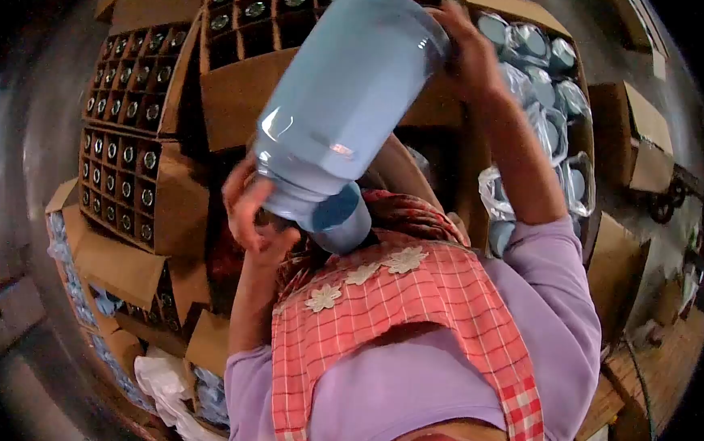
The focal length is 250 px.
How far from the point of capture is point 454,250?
262 millimetres

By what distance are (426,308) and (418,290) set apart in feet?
0.075

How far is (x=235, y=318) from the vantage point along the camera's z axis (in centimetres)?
31.6

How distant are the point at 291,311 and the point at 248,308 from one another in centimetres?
9.4

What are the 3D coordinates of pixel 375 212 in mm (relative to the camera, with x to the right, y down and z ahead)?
(36, -12, 378)

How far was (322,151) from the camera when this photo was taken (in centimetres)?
21.3

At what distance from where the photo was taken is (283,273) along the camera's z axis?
0.409 meters

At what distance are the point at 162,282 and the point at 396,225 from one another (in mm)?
791

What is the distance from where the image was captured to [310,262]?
0.399m

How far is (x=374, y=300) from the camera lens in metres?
0.232

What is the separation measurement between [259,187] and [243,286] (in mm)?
157

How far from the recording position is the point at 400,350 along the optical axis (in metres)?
0.194

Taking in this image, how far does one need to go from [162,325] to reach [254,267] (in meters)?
0.788

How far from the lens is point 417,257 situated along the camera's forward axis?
0.801 feet

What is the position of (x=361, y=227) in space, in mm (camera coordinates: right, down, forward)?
(13, 9, 350)

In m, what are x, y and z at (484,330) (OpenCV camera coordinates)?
(0.111, 0.089, 0.172)

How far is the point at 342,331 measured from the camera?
210 mm
